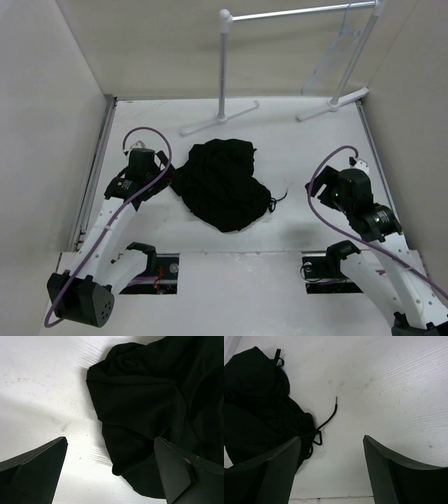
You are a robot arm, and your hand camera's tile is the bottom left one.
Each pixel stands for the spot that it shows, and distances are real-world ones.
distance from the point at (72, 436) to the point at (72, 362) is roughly 120 mm
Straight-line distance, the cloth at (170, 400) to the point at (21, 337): 221 mm.
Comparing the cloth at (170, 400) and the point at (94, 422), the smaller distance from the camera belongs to the cloth at (170, 400).
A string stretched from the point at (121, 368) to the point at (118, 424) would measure 86 mm.
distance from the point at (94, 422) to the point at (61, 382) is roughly 84 mm
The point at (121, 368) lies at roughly 242 mm from the camera.
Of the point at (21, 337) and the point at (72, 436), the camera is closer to the point at (21, 337).
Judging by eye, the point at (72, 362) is 245 mm from the camera.
